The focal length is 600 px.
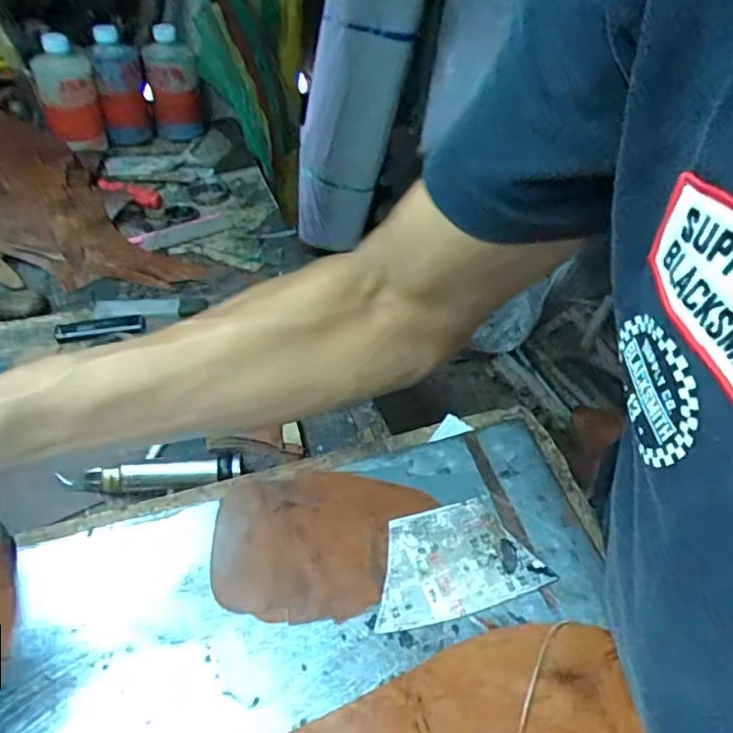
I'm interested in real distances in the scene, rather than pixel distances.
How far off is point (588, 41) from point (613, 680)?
0.341 m

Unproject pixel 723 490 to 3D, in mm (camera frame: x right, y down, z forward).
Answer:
(120, 42, 200)

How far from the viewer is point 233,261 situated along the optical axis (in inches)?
28.30

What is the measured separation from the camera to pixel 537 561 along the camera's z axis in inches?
16.00

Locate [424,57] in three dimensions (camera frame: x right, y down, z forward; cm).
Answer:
(17.1, -91.0, 176.0)

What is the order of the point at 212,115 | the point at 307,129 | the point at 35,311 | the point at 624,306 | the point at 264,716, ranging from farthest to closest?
the point at 307,129, the point at 212,115, the point at 35,311, the point at 264,716, the point at 624,306

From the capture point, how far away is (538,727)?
341 millimetres

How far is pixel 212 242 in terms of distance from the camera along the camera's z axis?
0.742 metres

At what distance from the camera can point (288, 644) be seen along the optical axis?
0.371m

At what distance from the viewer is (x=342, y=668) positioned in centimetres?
36.3

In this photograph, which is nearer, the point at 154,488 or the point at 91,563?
the point at 91,563

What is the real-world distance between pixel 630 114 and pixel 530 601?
0.304 metres

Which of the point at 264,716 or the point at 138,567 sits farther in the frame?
the point at 138,567

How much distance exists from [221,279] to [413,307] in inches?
16.82

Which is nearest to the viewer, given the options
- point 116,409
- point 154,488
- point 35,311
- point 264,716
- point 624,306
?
point 624,306

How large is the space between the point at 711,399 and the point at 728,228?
0.182 feet

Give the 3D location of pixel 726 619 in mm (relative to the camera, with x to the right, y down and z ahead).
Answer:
(127, 89, 212)

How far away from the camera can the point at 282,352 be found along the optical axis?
313mm

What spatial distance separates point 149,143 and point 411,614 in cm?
79.8

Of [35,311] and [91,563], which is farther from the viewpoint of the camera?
[35,311]

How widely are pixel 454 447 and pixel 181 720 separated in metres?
0.255

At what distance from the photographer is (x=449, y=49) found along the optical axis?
1.730 meters

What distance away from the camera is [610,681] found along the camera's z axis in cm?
35.5
